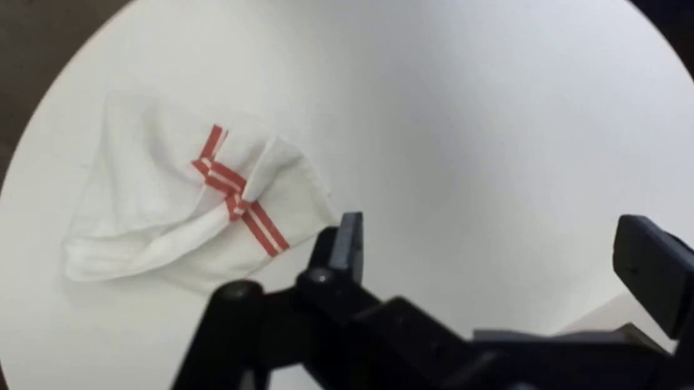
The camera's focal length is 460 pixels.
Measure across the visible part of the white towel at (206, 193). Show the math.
True size ≈ 17.8 cm
Edge pixels: (189, 286), (219, 125)
Apparent size = √((219 − 189)² + (286 − 125)²) = 164 px
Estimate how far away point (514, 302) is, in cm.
57.1
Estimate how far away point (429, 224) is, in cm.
53.1
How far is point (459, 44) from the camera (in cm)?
49.3
